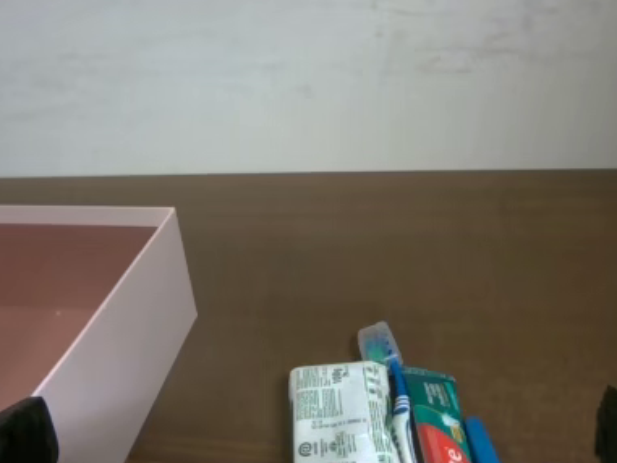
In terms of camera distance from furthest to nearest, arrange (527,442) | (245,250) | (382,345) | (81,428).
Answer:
(245,250)
(382,345)
(527,442)
(81,428)

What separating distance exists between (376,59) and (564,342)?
0.349 meters

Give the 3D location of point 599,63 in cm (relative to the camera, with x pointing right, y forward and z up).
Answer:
(30.3, 54.4, 17.4)

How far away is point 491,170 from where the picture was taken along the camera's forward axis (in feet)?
2.017

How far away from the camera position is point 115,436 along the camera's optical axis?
28.0 cm

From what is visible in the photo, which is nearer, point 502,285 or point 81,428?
point 81,428

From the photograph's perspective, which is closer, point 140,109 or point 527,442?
point 527,442

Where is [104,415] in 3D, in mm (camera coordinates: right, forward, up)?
(-104, 266, -94)

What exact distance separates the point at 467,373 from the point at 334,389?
3.96 inches

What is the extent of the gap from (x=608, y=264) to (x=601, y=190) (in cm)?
15.2

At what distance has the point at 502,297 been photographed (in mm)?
403

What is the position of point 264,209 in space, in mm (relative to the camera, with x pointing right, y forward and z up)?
(-46, 558, 23)

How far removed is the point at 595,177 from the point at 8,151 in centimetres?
71.0

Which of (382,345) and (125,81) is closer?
(382,345)

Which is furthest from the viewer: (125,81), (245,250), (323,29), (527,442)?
(125,81)

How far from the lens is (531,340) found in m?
0.359

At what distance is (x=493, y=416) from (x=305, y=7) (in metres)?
0.432

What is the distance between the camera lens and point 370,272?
442 millimetres

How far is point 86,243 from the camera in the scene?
0.376 m

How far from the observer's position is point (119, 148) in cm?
65.0

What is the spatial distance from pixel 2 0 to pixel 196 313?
44.1 cm

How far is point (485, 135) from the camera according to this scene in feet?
1.950

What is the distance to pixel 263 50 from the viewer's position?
57.3cm
